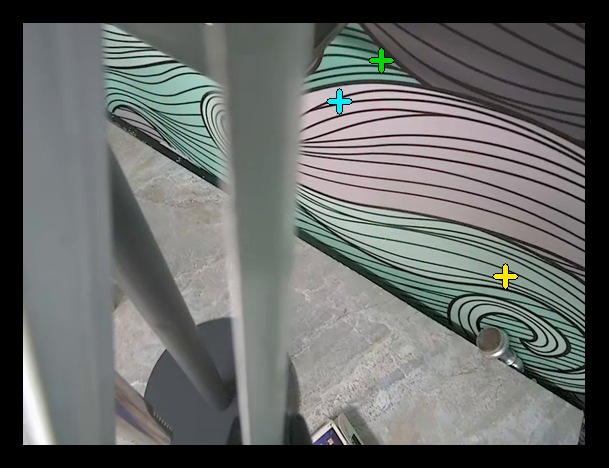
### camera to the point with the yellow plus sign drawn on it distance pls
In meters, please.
0.366 m

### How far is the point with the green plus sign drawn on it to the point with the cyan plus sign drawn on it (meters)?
0.056 m

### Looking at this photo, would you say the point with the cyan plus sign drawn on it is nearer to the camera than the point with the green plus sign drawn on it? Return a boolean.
false

